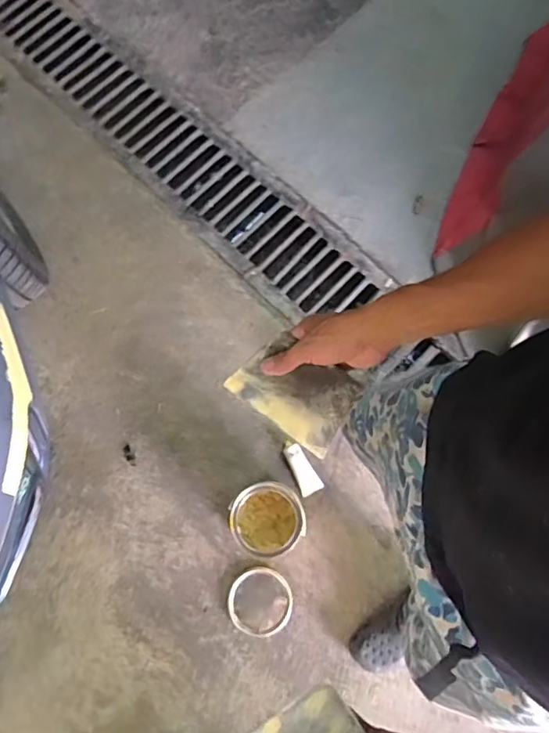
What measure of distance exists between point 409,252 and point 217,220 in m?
0.575

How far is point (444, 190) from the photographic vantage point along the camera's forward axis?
1.712 m

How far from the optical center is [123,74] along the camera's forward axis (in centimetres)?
179.6

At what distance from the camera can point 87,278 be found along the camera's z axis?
1.521 m

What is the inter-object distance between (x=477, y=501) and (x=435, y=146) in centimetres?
159.3

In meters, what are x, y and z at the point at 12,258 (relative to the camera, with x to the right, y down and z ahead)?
(-0.522, -0.214, 1.086)

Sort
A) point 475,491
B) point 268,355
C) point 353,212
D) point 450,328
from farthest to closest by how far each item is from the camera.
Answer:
1. point 353,212
2. point 268,355
3. point 450,328
4. point 475,491

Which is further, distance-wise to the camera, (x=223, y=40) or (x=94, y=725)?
(x=223, y=40)

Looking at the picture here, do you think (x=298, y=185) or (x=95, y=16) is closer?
(x=298, y=185)

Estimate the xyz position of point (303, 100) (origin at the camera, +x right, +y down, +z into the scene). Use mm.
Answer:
(96, -868, 1786)

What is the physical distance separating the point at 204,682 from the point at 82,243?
117.5cm

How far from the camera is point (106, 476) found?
4.521 feet

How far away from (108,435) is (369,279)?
83.9 centimetres

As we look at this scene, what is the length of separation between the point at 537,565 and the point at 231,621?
1.094 m

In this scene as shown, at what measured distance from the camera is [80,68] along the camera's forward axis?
71.21 inches

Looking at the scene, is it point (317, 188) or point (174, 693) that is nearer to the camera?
point (174, 693)

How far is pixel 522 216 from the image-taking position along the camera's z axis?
1489 millimetres

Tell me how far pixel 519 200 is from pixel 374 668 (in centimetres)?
124.0

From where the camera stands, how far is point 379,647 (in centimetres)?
124.8

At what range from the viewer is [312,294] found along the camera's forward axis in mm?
1599

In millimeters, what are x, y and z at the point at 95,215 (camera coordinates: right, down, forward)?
(-519, -437, 1586)

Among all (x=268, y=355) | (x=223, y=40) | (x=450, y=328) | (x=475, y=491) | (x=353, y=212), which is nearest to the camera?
(x=475, y=491)

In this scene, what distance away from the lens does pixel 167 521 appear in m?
1.349
